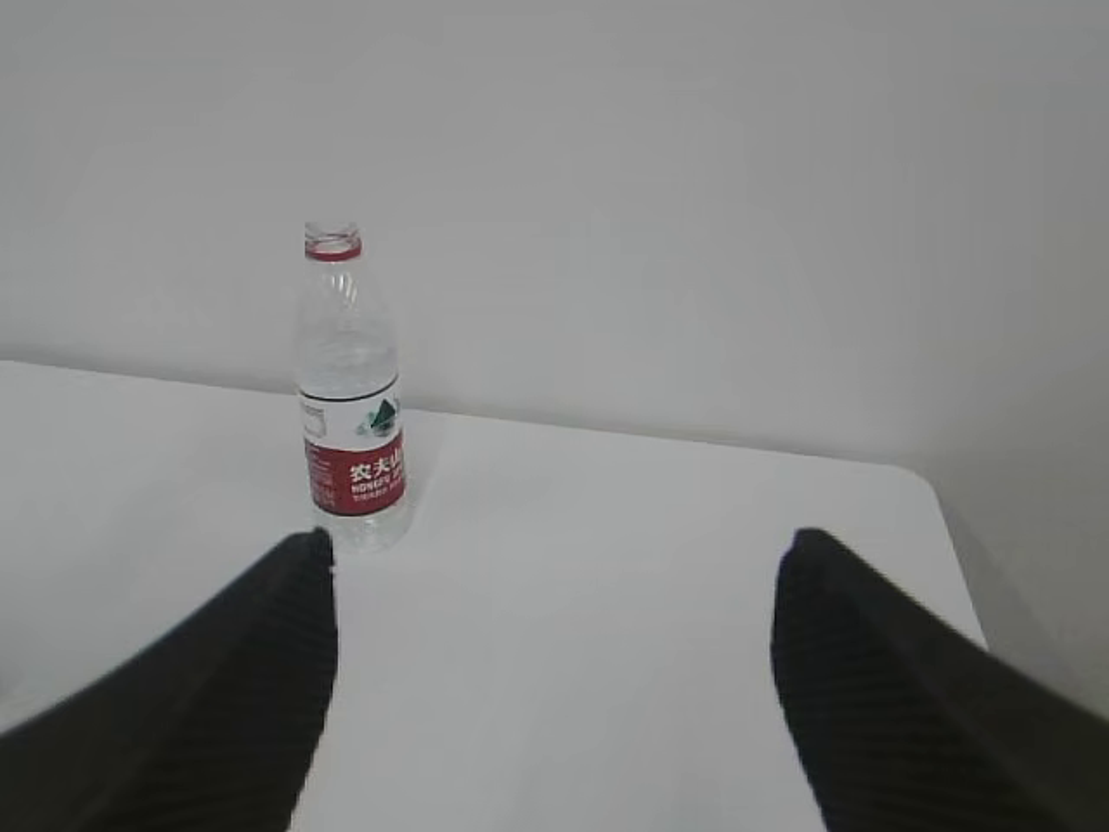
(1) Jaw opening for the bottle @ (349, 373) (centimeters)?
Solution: 5.8 cm.
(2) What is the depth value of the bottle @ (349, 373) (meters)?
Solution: 0.507 m.
